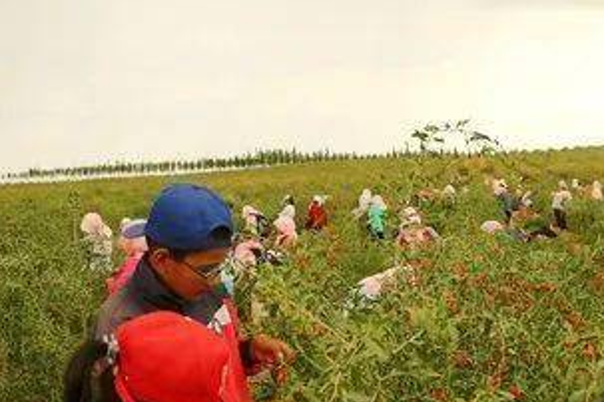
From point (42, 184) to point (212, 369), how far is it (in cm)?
6039

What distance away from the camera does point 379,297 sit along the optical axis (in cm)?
225

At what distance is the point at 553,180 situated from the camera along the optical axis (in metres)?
25.3

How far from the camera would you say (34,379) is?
5963 millimetres

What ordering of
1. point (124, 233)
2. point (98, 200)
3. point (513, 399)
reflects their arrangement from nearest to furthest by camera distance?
point (513, 399), point (124, 233), point (98, 200)

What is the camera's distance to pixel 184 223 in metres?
2.86

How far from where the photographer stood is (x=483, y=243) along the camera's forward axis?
2.72 meters

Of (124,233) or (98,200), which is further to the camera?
(98,200)

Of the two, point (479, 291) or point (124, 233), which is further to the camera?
point (124, 233)

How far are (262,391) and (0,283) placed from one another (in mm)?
4194

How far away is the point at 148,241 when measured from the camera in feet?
9.74

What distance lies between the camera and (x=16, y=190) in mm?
50585

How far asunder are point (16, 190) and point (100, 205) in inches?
809

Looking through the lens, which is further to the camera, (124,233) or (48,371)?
(124,233)

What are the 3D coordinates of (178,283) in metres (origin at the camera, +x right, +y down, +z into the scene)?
(-0.38, 0.26, 2.93)

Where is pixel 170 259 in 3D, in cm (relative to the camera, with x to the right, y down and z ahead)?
(-41, 19, 293)

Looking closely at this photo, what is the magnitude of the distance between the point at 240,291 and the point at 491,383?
1257 mm

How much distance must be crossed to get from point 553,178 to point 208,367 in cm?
2565

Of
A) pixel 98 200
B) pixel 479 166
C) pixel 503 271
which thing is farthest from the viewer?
pixel 98 200

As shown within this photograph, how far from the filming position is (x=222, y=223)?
289 cm

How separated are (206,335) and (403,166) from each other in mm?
1192

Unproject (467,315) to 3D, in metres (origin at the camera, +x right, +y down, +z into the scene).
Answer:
(0.33, 0.23, 1.77)

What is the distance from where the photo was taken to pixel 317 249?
2.45 meters
